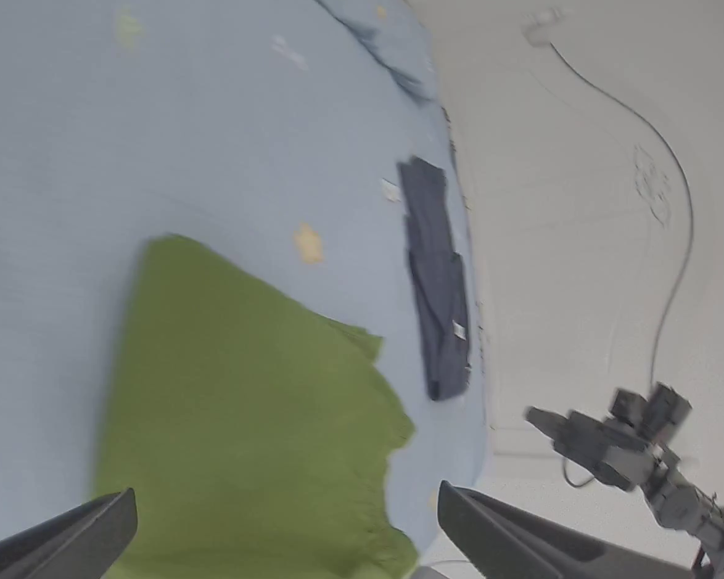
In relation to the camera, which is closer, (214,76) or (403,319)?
(214,76)

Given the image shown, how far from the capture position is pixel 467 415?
0.669 metres

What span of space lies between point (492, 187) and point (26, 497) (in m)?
1.115

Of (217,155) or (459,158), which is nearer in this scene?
(217,155)

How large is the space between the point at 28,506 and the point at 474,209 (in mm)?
1087

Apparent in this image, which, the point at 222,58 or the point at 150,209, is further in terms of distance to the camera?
the point at 222,58

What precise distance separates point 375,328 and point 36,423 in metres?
0.319

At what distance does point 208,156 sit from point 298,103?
16.2cm

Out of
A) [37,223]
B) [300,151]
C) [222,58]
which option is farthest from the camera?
[300,151]

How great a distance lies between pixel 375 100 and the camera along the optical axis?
526 millimetres

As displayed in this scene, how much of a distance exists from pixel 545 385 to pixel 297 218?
81.4 cm

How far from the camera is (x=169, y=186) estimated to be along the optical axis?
0.173 metres

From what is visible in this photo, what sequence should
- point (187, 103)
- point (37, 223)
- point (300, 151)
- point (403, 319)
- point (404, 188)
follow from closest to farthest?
point (37, 223), point (187, 103), point (300, 151), point (403, 319), point (404, 188)

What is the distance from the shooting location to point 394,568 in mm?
201

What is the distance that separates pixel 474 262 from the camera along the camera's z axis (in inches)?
37.25

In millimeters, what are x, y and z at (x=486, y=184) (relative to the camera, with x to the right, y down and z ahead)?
(386, -321, 972)

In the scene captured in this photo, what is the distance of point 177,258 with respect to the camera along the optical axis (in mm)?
146

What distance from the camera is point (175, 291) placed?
0.142m

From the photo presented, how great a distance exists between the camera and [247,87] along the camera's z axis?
0.255m

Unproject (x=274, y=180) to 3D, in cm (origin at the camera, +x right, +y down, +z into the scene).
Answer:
(-7.1, -9.3, 26.1)

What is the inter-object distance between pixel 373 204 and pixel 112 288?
13.26 inches

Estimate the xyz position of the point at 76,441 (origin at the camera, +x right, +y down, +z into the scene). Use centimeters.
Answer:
(-12.9, 6.8, 9.9)

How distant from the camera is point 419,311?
0.485 m
